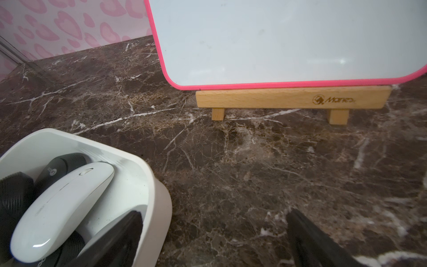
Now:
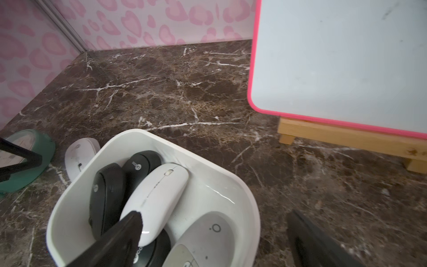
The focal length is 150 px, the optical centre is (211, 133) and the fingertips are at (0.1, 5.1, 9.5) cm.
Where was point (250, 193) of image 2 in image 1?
[151, 176]
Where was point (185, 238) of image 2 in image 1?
[94, 240]
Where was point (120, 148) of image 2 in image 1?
[31, 154]
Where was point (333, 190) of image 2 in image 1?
[262, 158]
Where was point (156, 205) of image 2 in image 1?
[57, 209]
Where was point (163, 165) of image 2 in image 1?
[84, 166]
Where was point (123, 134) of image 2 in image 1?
[29, 137]
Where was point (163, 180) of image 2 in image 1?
[75, 181]
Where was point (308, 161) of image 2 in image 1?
[239, 133]
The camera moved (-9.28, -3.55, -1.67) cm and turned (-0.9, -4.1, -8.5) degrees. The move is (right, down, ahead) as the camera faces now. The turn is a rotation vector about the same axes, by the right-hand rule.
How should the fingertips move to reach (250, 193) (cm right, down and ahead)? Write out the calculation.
Match in image 1: (151, 176)
Lens distortion: small
Corrected for the turn = (151, 176) rotated by (0.9, 4.1, 8.5) degrees = (158, 164)
Disparity in x = 158 − 250 = -92 px
Pixels from centre = 158 − 211 = -53 px
Depth = (focal length × move right − pixels from centre × move ahead) / disparity = (150 × (-9.28) − (-53) × (-1.67)) / (-92) = (-1392 − 88.51) / (-92) = -1480.51 / (-92) = 16.1 cm
Right of the camera ≈ 4.2 cm
Down from the camera ≈ 6.0 cm
From the fingertips = (right, down, depth) − fingertips = (4.2, 6.0, 16.1) − (0.1, 5.1, 9.5) = (4.1, 0.9, 6.6) cm
Would the fingertips close on that exact spot? no
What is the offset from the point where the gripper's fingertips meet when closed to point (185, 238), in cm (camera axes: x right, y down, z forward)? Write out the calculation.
Match in image 1: (94, 240)
Lens distortion: small
Corrected for the turn = (94, 240) rotated by (0.9, 4.1, 8.5) degrees = (98, 214)
Disparity in x = 98 − 185 = -87 px
Pixels from centre = 98 − 211 = -113 px
Depth = (focal length × move right − pixels from centre × move ahead) / disparity = (150 × (-9.28) − (-113) × (-1.67)) / (-87) = (-1392 − 188.71) / (-87) = -1580.71 / (-87) = 18.2 cm
Right of the camera ≈ -3.2 cm
Down from the camera ≈ 11.9 cm
From the fingertips = (right, down, depth) − fingertips = (-3.2, 11.9, 18.2) − (0.1, 5.1, 9.5) = (-3.3, 6.8, 8.7) cm
Would the fingertips close on that exact spot? no
